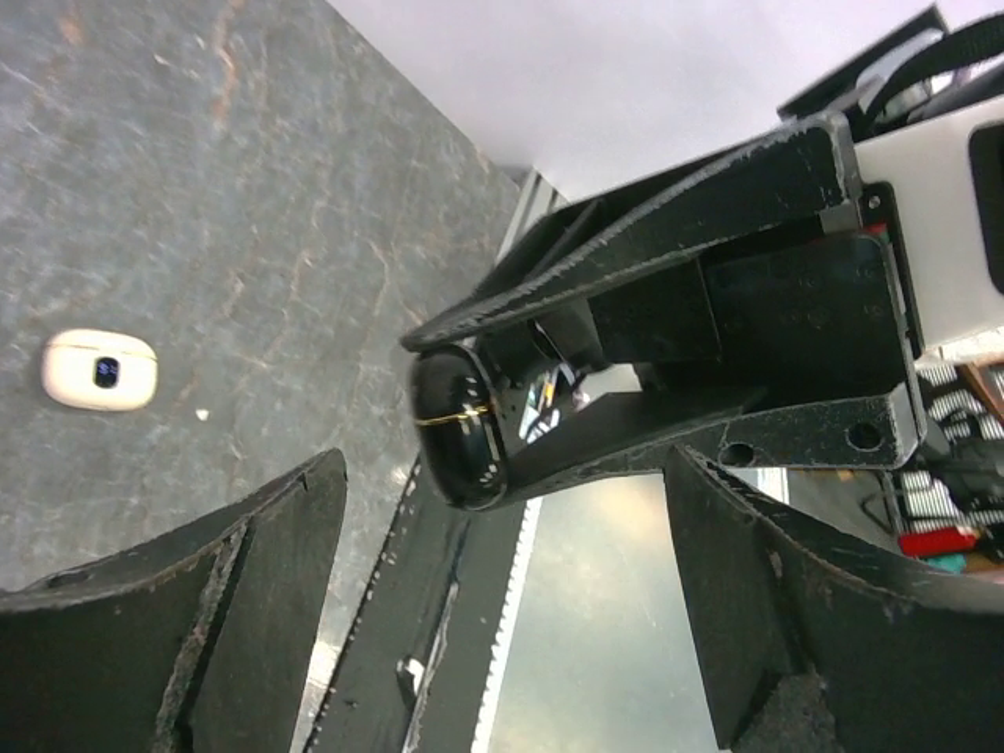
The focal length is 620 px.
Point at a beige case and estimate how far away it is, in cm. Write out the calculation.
Pixel: (74, 349)
Endpoints: (99, 331), (99, 410)
Size in the image = 410 - 331 = 79 px
True size ≈ 4.4 cm
Distance = focal length × true size / size in the image = 620 × 4.4 / 79 = 34.5 cm
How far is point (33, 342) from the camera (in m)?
0.338
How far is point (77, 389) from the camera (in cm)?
32.8
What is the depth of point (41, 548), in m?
0.307
